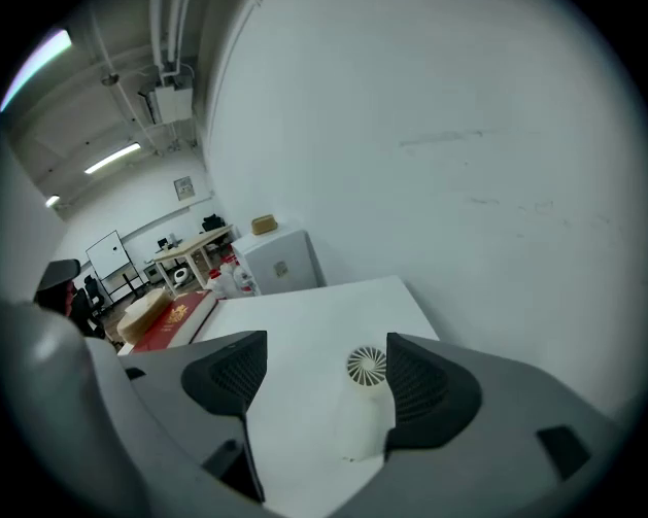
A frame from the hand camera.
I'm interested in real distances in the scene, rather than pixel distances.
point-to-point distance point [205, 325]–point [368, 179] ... 583 mm
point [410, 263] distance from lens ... 381 mm
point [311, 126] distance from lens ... 405 mm
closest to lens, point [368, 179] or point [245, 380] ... point [245, 380]
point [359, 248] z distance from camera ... 507 mm
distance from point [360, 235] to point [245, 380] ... 460 mm
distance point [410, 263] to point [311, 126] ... 506 mm
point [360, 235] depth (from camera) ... 477 mm
